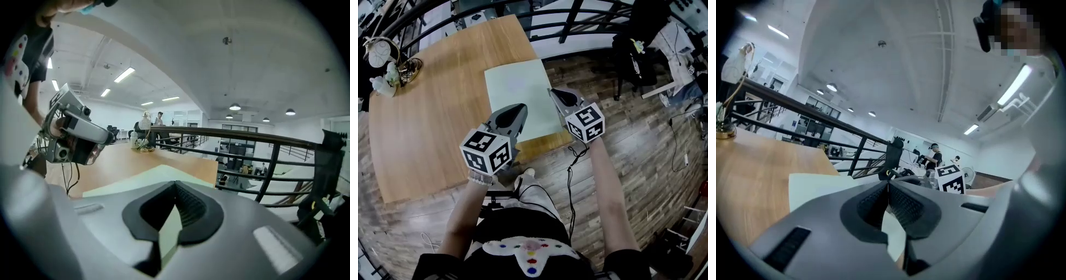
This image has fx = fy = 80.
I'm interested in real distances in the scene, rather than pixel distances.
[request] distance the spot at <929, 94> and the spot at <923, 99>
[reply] 0.49 m
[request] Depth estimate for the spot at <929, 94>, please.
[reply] 3.15 m
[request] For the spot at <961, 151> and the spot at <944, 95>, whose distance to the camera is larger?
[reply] the spot at <961, 151>
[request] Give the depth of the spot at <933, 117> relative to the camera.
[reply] 4.80 m
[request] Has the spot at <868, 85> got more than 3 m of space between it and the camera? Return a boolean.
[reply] true
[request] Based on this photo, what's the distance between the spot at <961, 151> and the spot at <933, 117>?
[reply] 2.69 m
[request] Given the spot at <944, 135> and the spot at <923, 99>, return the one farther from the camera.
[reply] the spot at <944, 135>
